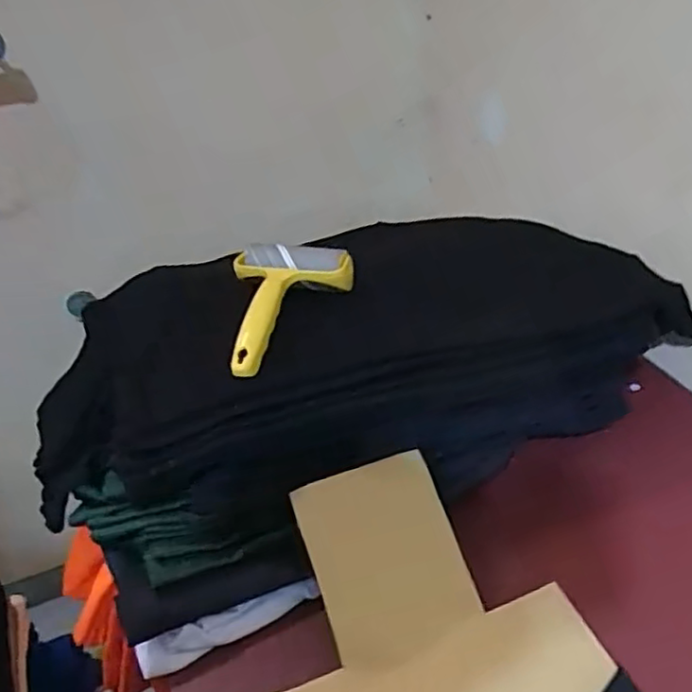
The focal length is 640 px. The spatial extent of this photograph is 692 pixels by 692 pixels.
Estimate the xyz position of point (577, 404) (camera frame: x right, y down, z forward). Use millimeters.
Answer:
(233, 59, 657)

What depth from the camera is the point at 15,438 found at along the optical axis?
120.0 centimetres

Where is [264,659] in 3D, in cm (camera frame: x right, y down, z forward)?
(-6.8, 26.2, 53.3)

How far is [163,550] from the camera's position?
0.552 m

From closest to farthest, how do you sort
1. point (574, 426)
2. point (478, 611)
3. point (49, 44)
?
point (478, 611) < point (574, 426) < point (49, 44)

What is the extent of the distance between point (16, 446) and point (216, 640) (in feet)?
2.750

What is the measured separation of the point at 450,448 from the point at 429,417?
0.045 metres

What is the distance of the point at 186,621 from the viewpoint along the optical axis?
53.7cm

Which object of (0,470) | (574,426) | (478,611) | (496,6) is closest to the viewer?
(478,611)

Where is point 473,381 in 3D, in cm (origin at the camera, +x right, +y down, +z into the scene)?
(11.6, 3.3, 59.0)

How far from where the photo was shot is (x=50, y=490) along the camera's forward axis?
61.8 centimetres

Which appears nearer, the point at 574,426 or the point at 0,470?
the point at 574,426

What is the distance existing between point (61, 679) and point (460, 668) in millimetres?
527

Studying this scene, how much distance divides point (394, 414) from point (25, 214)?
0.830m

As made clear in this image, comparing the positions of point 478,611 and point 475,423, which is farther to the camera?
point 475,423

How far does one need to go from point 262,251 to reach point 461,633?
39.8 centimetres

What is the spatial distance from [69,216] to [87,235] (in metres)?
0.044

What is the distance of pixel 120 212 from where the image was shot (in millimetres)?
1099

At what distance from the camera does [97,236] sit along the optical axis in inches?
44.52

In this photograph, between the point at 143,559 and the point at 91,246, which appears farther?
the point at 91,246

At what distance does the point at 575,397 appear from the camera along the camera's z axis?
648 mm

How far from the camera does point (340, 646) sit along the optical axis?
523mm

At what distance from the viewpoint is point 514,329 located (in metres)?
0.611
